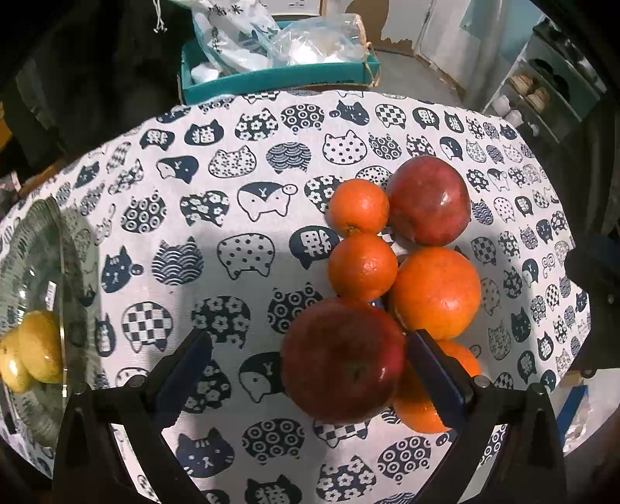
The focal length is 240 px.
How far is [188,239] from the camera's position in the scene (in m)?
0.156

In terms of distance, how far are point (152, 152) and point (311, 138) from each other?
0.149 m

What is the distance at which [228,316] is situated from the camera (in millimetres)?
148

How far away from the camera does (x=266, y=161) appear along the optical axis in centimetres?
19.3

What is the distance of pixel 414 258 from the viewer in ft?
0.478

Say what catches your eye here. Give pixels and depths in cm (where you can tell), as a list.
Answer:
- tangerines (362, 268): 13.9 cm
- cat-print tablecloth (240, 217): 17.3 cm
- glass bowl (43, 256)
- half-hidden orange (422, 407): 10.3 cm

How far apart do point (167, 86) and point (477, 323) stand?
68.3 centimetres

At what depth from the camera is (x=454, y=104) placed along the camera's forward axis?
3.029 feet

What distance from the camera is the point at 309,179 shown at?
0.640 ft

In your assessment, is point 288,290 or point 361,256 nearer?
point 361,256

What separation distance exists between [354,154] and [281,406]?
215mm

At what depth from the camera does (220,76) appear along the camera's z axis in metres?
0.319

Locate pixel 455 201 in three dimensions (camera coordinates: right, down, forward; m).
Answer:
(0.100, -0.041, 0.136)

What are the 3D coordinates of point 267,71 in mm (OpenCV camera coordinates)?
(-61, -288, 271)

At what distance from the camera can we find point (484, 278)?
0.186m

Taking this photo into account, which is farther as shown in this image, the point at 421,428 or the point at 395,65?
the point at 395,65

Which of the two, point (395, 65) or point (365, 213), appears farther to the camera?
point (395, 65)

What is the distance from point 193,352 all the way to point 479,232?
0.877ft
